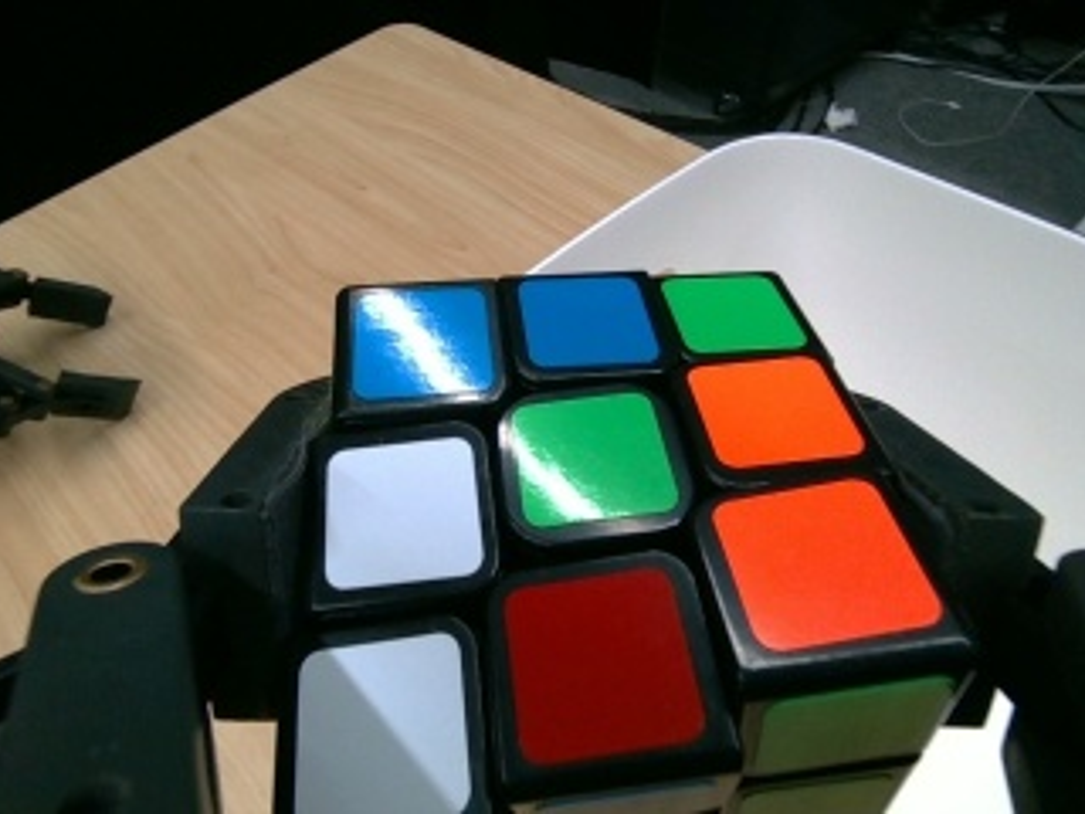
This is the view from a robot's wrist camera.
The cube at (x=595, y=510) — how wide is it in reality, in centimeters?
2.0 centimeters

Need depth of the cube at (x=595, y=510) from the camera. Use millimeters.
76 millimeters

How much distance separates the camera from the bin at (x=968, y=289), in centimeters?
24.1 centimeters

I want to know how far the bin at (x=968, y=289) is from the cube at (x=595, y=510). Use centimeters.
22.2 centimeters

